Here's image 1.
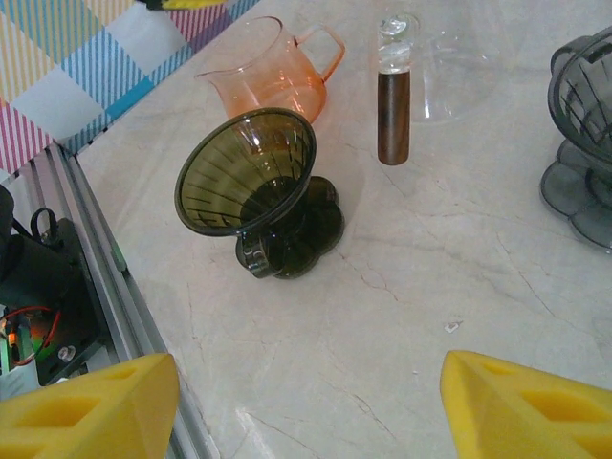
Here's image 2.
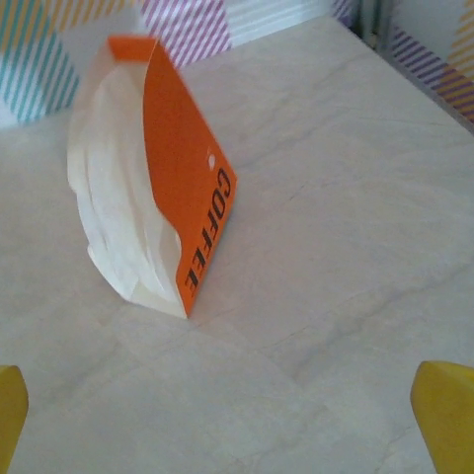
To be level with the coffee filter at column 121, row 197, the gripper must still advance 0.152 m.
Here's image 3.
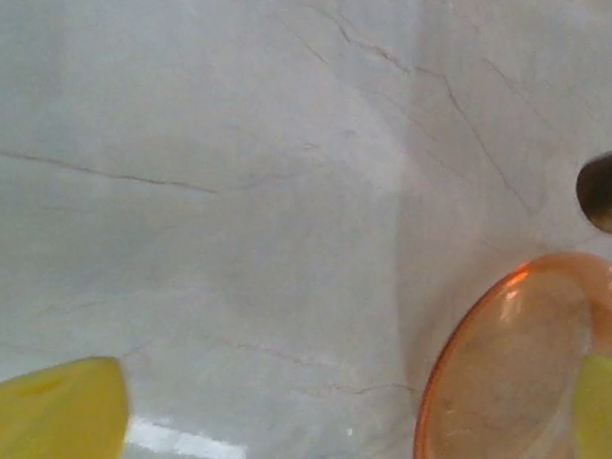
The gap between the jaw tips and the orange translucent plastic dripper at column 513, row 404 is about 0.133 m.
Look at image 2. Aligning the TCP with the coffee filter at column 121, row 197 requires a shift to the left.
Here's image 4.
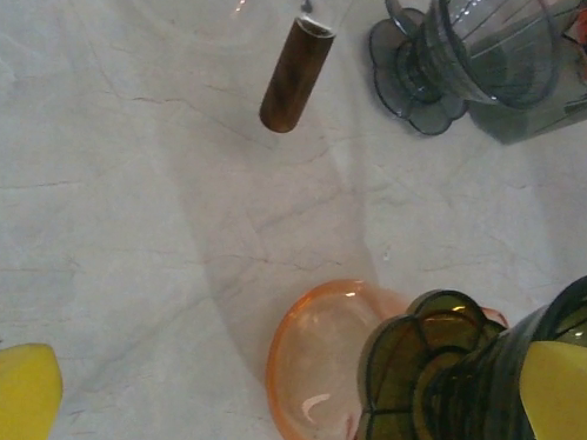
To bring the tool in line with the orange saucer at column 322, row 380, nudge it right.
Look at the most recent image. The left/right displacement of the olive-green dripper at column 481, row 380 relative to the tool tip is 0.059 m right.
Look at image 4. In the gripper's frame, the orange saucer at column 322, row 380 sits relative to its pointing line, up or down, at 0.144 m down.
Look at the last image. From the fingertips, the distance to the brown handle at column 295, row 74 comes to 0.156 m.
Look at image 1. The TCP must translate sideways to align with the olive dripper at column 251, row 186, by 0.042 m left.
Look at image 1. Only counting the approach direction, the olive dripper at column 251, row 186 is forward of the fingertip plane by 0.218 m.
